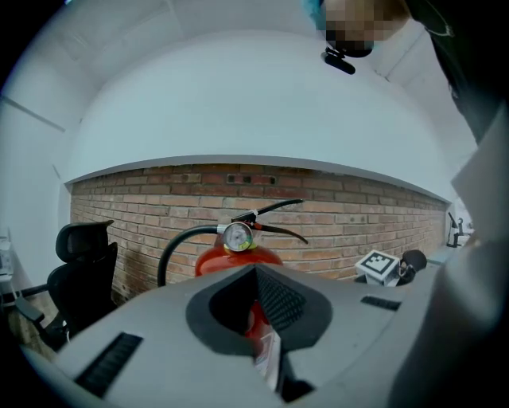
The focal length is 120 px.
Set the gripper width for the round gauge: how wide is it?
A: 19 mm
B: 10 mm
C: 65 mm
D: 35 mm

D: 35 mm

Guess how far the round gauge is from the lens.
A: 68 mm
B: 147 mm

B: 147 mm

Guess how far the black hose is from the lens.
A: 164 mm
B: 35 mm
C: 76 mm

A: 164 mm

